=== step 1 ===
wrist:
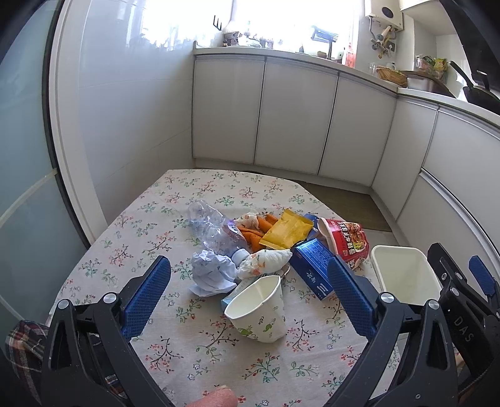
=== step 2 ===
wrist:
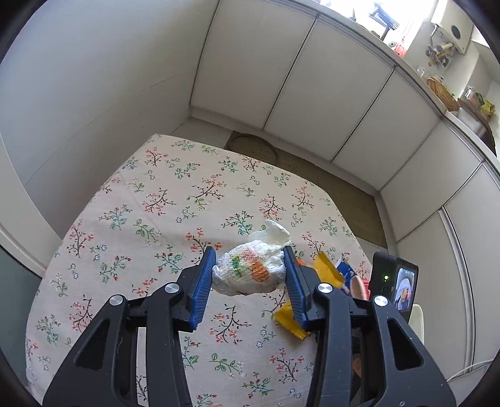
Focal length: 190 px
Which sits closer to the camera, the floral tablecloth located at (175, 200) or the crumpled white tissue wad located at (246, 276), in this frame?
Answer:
the crumpled white tissue wad
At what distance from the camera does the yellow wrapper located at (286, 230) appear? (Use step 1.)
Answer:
around 37.2cm
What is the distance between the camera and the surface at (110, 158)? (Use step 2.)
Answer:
around 42.8cm
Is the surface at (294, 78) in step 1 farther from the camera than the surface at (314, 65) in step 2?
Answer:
yes
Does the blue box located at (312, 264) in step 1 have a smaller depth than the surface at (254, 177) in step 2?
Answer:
yes
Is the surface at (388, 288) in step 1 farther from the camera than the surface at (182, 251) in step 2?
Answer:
yes
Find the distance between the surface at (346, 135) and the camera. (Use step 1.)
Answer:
around 96.1cm
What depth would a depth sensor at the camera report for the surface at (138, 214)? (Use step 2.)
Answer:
around 26.1cm
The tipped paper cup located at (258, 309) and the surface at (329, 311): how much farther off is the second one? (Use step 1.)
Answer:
around 7.2cm
